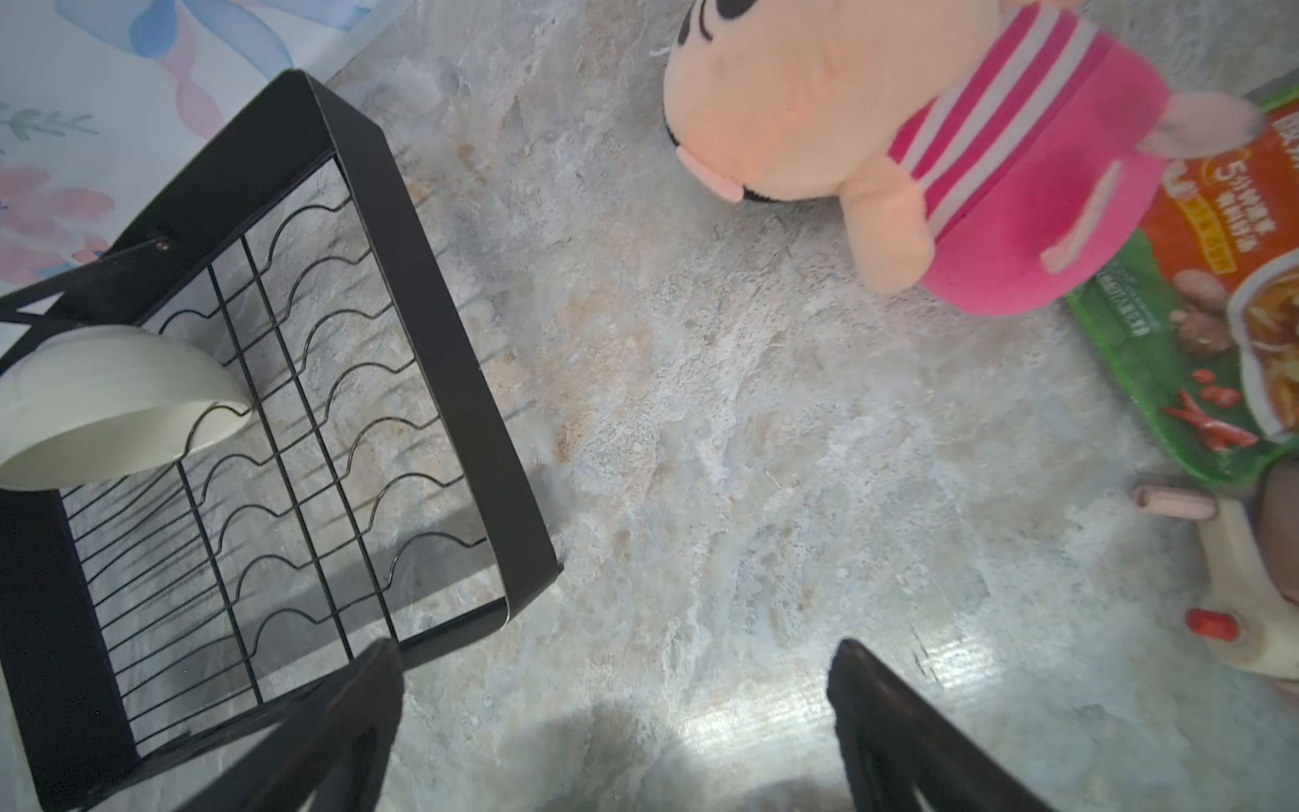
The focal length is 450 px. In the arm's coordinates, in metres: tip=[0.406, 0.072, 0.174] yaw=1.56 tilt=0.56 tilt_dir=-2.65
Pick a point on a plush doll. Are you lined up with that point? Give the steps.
Plush doll: pixel (913, 141)
Where the gripper would land: (709, 514)
Offset right in the image ≈ 0.078 m
Offset up in the image ≈ 0.141 m
Image right, in the arm's axes = (cos(yaw), sin(yaw)) = (cos(1.56), sin(1.56)) = (0.011, 1.000)
Image up, in the arm's axes = (-sin(yaw), cos(yaw)) = (-1.000, 0.011)
Move = offset right × image right + offset up × image up = 0.078 × (0.011, 1.000) + 0.141 × (-1.000, 0.011) = (-0.140, 0.080) m
Target = tip + move = (0.406, 0.072) + (-0.140, 0.080) = (0.266, 0.152) m
Length of the move = √((-0.140)² + 0.080²) = 0.161 m
Lined up (within 0.02 m)? 0.161 ≥ 0.02, so no
